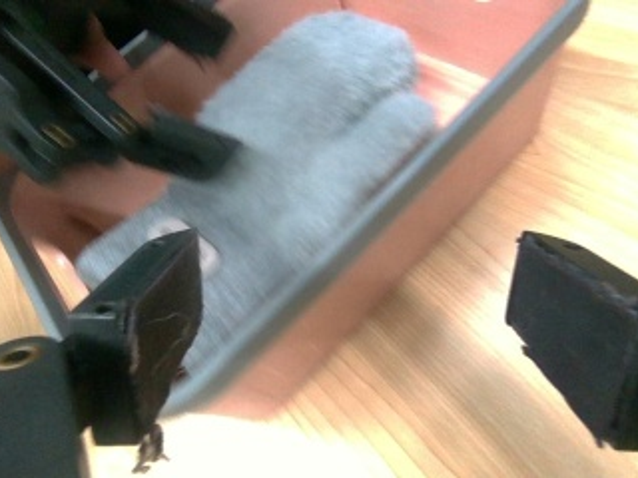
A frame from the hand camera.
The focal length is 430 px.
Say the depth of the tabletop near 487,329.
Answer: 8.0 in
Can you tell how far the mitten near 310,148 is from the camera?
Answer: 7.8 in
